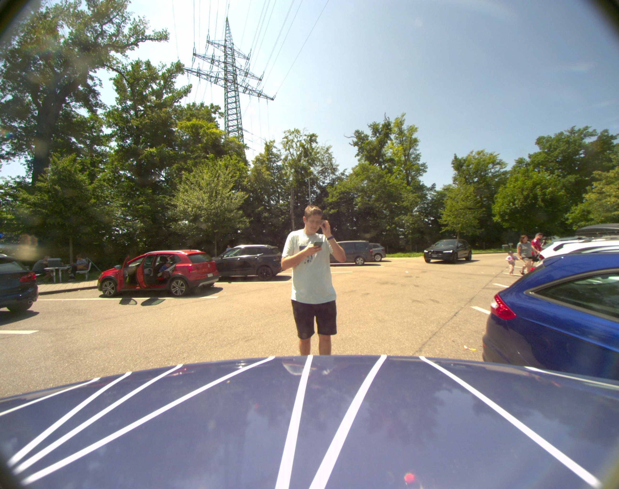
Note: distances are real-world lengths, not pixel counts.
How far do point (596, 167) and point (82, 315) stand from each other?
76454 millimetres

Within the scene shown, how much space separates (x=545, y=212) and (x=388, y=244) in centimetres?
1648

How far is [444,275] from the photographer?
10426 mm

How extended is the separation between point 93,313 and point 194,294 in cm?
256

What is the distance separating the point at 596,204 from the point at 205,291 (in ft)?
79.5

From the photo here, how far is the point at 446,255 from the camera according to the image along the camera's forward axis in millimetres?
14184

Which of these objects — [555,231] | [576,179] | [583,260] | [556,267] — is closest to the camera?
[583,260]

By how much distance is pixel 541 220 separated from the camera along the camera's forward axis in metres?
24.4

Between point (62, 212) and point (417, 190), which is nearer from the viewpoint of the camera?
point (62, 212)

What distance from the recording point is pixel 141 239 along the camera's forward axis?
762 inches

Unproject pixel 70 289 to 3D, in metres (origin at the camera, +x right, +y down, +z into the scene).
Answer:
(-9.92, 1.73, 8.99)

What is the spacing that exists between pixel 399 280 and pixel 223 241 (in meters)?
17.4

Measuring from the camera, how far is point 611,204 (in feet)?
46.3

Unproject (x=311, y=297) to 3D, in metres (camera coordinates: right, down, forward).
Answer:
(0.00, 0.50, 2.15)

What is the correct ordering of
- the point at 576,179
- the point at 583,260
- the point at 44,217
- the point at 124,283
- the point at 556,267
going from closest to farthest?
the point at 583,260
the point at 556,267
the point at 124,283
the point at 44,217
the point at 576,179

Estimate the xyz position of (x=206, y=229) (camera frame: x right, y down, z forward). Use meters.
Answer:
(-8.31, -1.42, 17.33)

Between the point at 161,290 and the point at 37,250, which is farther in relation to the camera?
the point at 37,250

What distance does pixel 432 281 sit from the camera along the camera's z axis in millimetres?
8968

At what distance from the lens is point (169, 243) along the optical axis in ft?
68.0

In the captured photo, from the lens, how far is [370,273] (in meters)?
11.8

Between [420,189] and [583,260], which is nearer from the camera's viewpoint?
[583,260]

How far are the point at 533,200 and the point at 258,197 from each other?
99.3 ft

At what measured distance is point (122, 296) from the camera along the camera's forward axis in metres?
7.79
